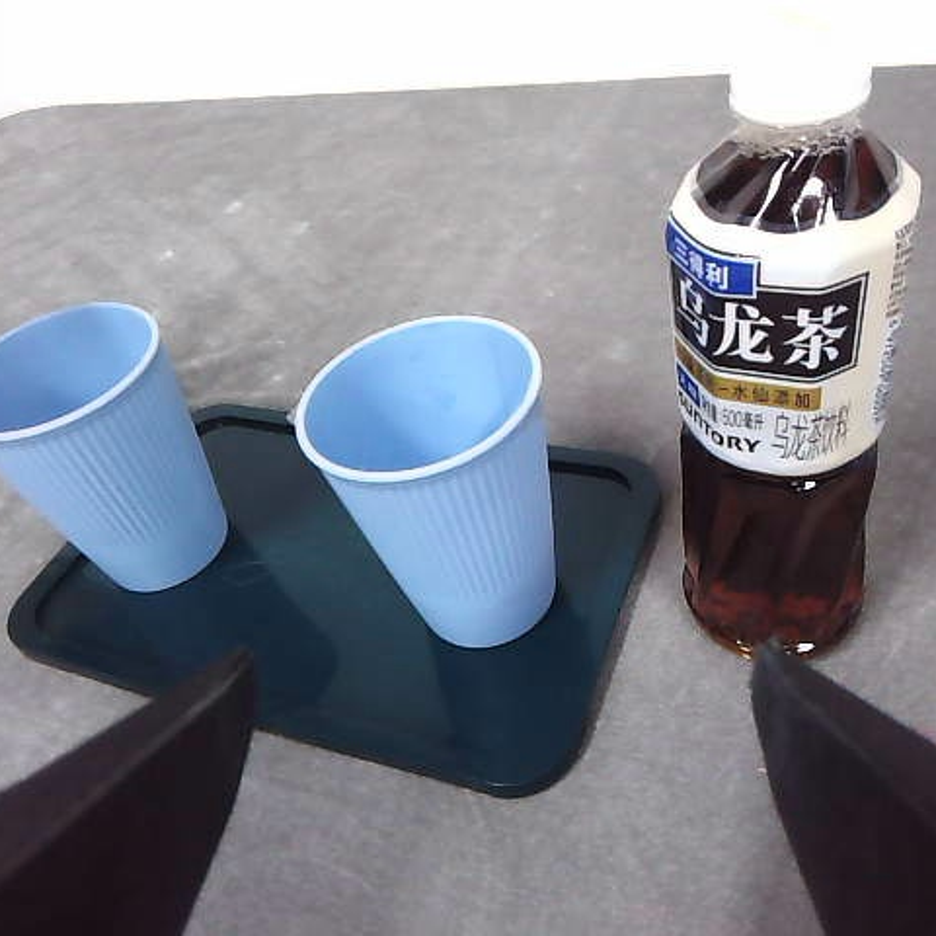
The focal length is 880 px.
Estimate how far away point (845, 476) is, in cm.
24.7
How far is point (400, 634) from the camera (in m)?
0.35
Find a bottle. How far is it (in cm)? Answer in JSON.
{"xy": [788, 233], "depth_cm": 19.6}
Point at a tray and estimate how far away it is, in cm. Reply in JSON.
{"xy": [355, 677], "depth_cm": 33.6}
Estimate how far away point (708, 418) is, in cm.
24.1
